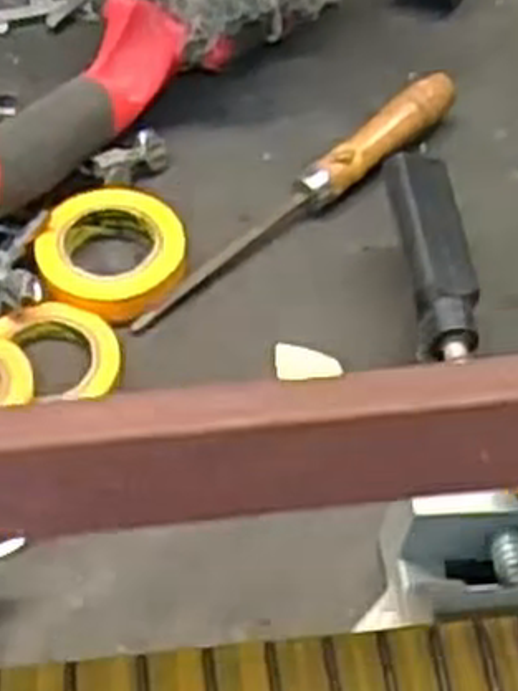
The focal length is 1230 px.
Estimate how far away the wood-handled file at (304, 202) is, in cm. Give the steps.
Edge pixels: (140, 333), (448, 75)
Actual span ≈ 17.3 cm
Span in pixels = sqrt((448 - 140)^2 + (333 - 75)^2) = 402 px
Depth = focal length * actual span / span in pixels = 1230 * 17.3 / 402 = 52.9 cm
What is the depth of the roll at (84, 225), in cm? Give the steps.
Edge pixels: (32, 251), (187, 251)
Actual span ≈ 6.4 cm
Span in pixels = 187 - 32 = 155 px
Depth = focal length * actual span / span in pixels = 1230 * 6.4 / 155 = 50.8 cm
